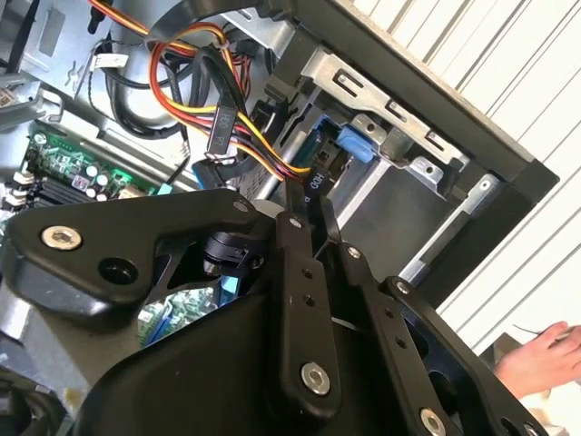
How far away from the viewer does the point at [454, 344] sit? approx. 9.8 centimeters
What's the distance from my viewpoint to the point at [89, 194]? approx. 28.7 centimeters
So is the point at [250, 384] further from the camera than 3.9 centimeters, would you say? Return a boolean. true
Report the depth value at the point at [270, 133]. approx. 21.2 centimeters
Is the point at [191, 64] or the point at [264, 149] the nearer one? the point at [264, 149]
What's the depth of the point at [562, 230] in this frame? approx. 38.5 centimeters
